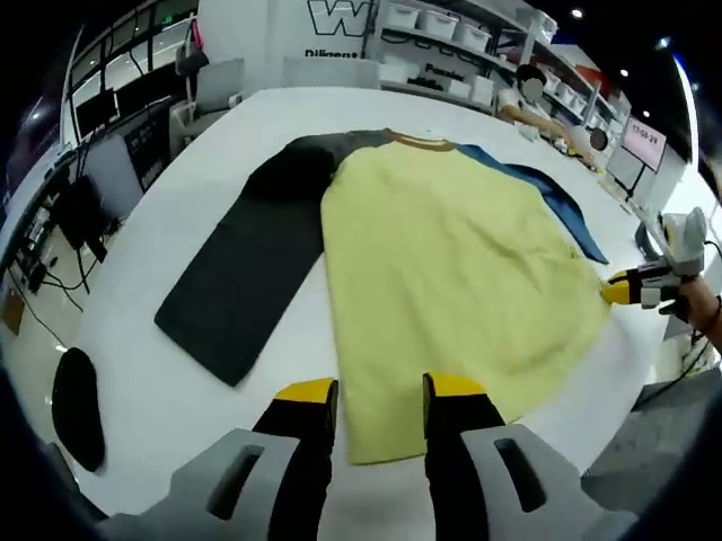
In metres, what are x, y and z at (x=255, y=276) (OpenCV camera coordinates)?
(-0.079, 0.005, 0.158)

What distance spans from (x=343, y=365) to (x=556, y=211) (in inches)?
16.67

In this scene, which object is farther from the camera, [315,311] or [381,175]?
[381,175]

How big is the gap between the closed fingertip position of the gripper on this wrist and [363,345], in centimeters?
1.5

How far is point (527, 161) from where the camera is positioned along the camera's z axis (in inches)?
18.65

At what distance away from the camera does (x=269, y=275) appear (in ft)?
0.526

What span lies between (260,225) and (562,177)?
0.784 meters

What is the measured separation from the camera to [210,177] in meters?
0.240

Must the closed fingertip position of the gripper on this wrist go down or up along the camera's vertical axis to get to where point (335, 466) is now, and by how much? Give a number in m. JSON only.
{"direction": "down", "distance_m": 0.051}

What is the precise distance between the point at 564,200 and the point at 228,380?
558 millimetres

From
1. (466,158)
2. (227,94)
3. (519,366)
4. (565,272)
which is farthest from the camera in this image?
(227,94)

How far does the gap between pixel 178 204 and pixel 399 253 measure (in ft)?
0.811

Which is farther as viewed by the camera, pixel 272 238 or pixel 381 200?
pixel 381 200

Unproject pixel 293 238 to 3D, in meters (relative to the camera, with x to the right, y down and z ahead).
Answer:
(-0.058, -0.026, 0.185)

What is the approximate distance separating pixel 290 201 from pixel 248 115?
42.2cm

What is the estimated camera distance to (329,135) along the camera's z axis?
23.6 centimetres

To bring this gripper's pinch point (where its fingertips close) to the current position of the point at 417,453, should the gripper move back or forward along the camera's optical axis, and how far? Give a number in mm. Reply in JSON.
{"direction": "back", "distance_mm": 27}

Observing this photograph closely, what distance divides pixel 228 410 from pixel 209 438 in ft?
0.077

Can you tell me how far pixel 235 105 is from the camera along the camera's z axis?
121.8 centimetres

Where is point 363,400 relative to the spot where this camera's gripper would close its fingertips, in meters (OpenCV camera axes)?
(0.001, 0.020, -0.008)

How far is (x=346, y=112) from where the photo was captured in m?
0.463

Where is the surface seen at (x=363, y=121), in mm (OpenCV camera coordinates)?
(-5, -304, 421)

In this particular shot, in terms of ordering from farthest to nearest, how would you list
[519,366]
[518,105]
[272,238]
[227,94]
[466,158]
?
[227,94] → [518,105] → [466,158] → [272,238] → [519,366]

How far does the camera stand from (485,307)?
0.542 feet

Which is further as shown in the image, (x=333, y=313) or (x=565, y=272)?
(x=565, y=272)

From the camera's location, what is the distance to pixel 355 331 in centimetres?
14.3

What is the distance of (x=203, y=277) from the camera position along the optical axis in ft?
0.491
